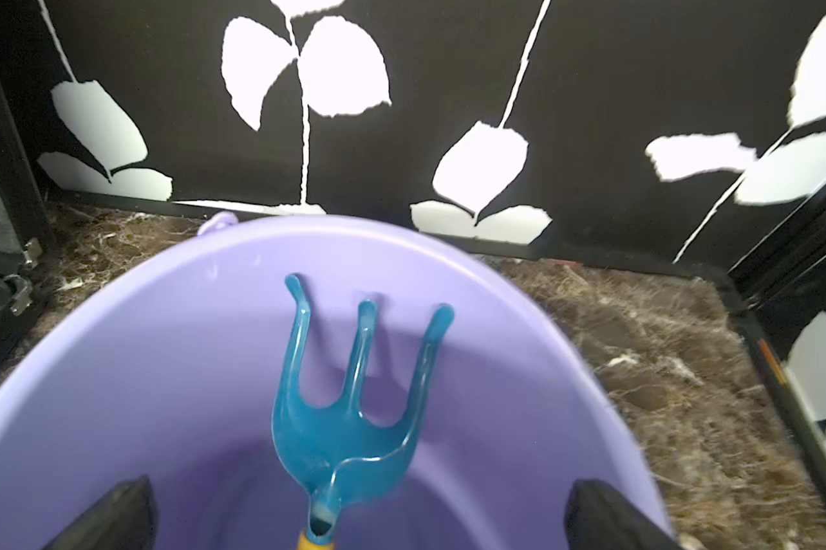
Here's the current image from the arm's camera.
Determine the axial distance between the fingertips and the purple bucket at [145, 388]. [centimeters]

7.9 cm

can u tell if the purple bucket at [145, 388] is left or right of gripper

left

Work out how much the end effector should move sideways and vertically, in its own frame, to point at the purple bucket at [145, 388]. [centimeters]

left 9.2 cm; down 4.5 cm

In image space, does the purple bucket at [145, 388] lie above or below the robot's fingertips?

above

